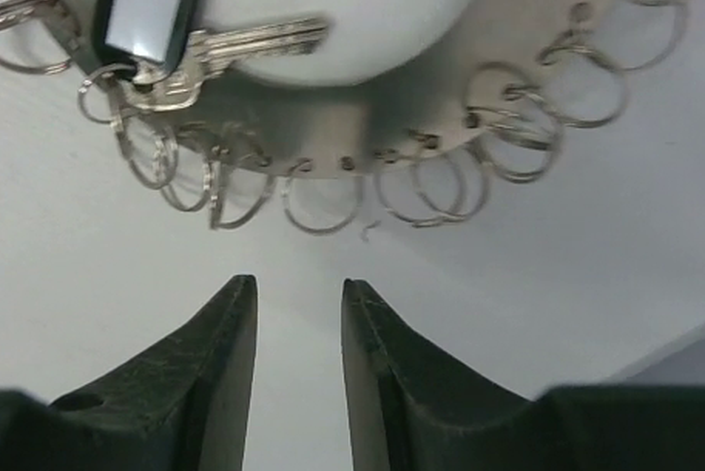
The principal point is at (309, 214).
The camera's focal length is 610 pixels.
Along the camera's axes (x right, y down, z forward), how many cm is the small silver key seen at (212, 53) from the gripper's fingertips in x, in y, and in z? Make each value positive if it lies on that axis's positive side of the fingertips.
(-2.1, -5.8, -0.3)
